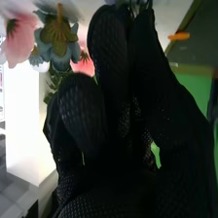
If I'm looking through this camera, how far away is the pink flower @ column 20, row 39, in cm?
12.5cm
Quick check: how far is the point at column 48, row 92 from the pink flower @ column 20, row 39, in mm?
2990mm
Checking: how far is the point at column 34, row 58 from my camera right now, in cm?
22.1cm
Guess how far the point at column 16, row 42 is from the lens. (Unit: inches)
4.9in
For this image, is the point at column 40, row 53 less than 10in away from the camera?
yes
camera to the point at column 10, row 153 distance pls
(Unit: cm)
283.9cm
